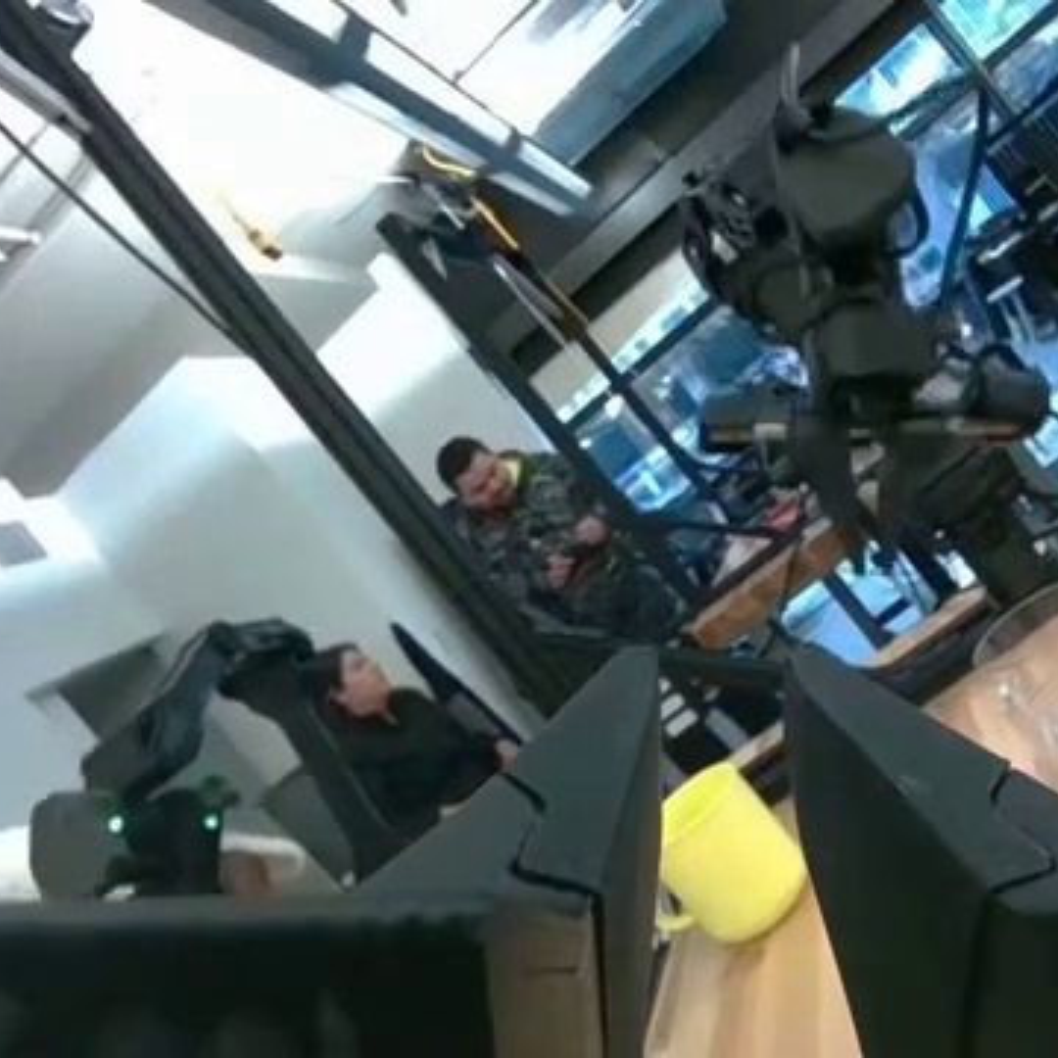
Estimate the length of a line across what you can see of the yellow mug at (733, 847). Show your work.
Real size ≈ 11.4 cm
Edges: (733, 765), (733, 944)
Size in the image = 944 - 765 = 179 px
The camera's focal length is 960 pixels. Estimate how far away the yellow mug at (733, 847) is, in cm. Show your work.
Depth = focal length · real size / size in the image = 960 · 11.4 / 179 = 61.1 cm
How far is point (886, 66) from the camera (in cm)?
406.8
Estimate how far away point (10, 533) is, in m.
3.829
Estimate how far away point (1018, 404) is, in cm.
50.2
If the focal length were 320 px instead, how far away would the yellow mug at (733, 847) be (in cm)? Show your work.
Depth = focal length · real size / size in the image = 320 · 11.4 / 179 = 20.4 cm
